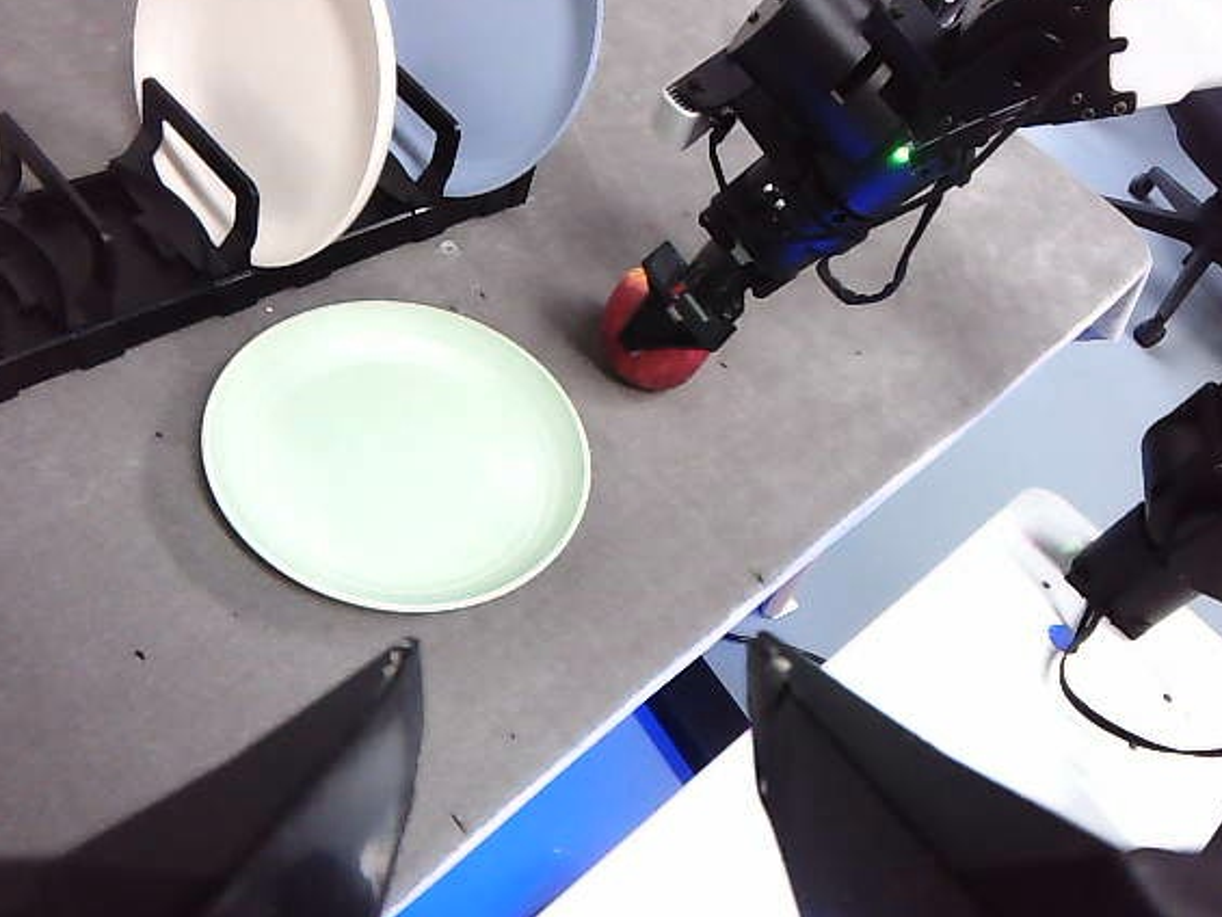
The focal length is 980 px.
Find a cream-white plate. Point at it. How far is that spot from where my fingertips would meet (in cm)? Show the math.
Where the fingertips would meet: at (586, 668), depth ≈ 13.3 cm
Cream-white plate: at (394, 453), depth ≈ 53.1 cm
Ahead = object depth - fingertip depth = 53.1 - 13.3 = 39.8 cm
Right of the fingertips ≈ -10.4 cm
Down from the fingertips ≈ -3.6 cm
Straight-line distance = sqrt(ahead^2 + right^2 + down^2) = sqrt(39.8^2 + (-10.4)^2 + (-3.6)^2) = 41.3 cm
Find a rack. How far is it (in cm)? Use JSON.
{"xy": [16, 290], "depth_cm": 50.9}
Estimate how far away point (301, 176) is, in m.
0.546
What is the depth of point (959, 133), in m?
0.441
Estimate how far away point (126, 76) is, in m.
0.649
